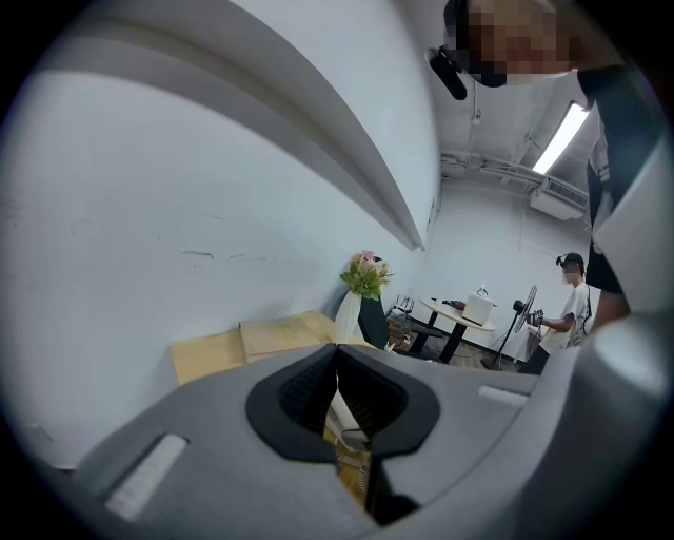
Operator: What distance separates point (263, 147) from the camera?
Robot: ~36 centimetres
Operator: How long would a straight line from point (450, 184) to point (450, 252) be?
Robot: ~153 centimetres
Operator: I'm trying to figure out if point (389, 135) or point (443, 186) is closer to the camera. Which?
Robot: point (389, 135)
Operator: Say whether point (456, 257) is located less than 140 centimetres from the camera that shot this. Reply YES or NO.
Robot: NO
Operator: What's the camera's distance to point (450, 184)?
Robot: ~280 centimetres
